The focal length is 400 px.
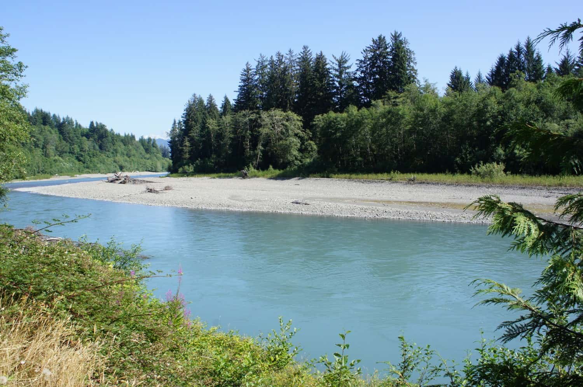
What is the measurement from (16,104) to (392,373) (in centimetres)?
1591

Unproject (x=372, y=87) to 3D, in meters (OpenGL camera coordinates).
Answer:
(10.59, 13.93, -52.41)

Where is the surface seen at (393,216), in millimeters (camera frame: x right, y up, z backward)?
(5438, -1206, -21359)

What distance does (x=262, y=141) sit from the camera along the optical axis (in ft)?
173

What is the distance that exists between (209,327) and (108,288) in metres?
3.05

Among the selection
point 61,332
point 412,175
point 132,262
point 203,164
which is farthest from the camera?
point 203,164

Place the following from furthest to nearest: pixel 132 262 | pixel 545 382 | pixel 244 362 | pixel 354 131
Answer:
pixel 354 131 > pixel 132 262 > pixel 244 362 > pixel 545 382

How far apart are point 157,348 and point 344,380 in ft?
6.05

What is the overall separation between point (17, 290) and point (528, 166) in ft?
95.6

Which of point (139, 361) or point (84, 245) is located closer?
point (139, 361)

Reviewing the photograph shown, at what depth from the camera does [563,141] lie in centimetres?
277

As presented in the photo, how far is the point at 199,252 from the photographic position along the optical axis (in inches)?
555

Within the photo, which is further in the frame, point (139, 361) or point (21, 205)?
point (21, 205)

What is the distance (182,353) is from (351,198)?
24.2 m

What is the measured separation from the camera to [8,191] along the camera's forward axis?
48.8ft

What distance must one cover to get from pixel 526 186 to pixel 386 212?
931cm

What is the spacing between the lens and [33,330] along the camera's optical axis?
3.25 m

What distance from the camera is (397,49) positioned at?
50.3m

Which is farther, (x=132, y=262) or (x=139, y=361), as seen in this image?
(x=132, y=262)

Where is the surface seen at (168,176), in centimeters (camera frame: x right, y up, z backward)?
(-1982, 268, -6412)

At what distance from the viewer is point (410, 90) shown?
144 feet

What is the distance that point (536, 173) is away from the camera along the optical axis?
26188 millimetres

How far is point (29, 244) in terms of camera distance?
4.37 m
